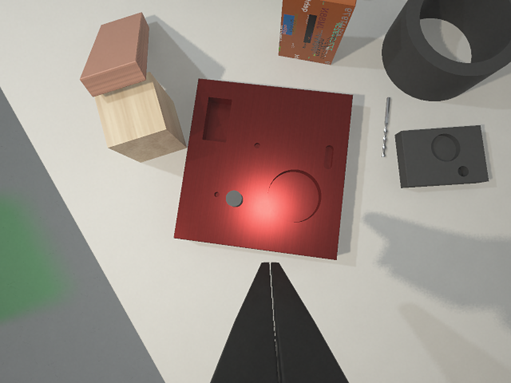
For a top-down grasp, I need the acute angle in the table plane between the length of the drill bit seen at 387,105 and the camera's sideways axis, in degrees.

83

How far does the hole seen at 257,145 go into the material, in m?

0.004

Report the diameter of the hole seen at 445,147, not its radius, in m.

0.026

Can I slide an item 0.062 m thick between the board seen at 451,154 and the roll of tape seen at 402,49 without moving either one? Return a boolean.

False

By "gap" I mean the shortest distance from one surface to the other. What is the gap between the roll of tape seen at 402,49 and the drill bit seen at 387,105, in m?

0.014

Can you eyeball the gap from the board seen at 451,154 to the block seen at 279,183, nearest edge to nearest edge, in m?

0.048

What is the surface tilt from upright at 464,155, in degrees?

90

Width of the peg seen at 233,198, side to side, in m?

0.013

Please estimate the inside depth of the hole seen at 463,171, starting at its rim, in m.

0.009

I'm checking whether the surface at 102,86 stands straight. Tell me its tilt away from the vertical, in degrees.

34

